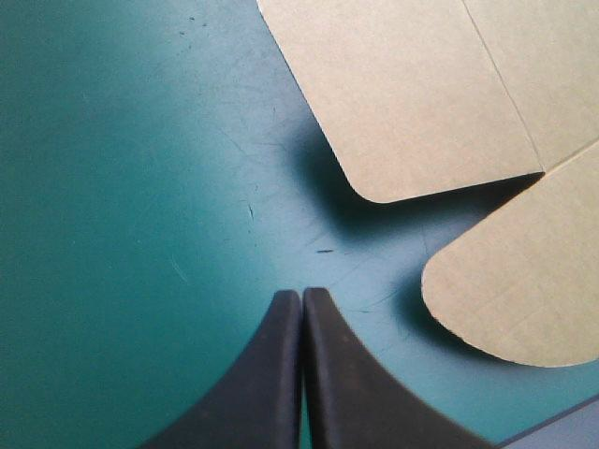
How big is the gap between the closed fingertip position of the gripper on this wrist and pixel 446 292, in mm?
125

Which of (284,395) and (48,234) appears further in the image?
(48,234)

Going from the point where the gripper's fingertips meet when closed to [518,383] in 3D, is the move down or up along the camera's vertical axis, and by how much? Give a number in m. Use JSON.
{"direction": "down", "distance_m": 0.065}

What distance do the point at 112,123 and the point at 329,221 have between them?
0.152 meters

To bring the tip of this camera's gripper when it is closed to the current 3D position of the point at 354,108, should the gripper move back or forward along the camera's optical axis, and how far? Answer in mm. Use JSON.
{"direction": "forward", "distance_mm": 95}

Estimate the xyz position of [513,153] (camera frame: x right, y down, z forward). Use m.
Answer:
(0.106, -0.023, 0.227)

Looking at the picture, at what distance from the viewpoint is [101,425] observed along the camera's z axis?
0.811 feet

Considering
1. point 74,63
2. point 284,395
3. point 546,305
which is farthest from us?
point 74,63

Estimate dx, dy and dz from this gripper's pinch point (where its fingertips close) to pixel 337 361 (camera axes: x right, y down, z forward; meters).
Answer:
(0.006, -0.003, -0.038)

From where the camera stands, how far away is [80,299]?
266 millimetres

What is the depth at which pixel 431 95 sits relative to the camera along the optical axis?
0.733 feet

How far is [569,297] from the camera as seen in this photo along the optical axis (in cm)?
21.9

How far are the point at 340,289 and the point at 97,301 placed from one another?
0.453ft

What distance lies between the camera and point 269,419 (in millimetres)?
65

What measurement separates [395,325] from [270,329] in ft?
0.585

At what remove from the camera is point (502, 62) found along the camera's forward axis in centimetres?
23.2

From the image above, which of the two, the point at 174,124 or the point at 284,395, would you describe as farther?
the point at 174,124

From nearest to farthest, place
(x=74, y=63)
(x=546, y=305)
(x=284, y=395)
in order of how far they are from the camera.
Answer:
1. (x=284, y=395)
2. (x=546, y=305)
3. (x=74, y=63)

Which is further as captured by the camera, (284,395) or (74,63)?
(74,63)

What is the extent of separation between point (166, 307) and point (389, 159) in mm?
150

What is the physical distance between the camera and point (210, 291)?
0.870ft

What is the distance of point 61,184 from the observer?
0.943 feet

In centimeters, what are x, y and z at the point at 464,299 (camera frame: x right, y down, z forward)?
(8.0, 4.7, 22.1)

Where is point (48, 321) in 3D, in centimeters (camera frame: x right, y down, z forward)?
(-14.0, 6.8, 26.4)

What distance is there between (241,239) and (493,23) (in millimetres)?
177

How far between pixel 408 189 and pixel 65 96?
0.755 ft

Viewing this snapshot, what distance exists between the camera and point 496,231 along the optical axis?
8.87 inches
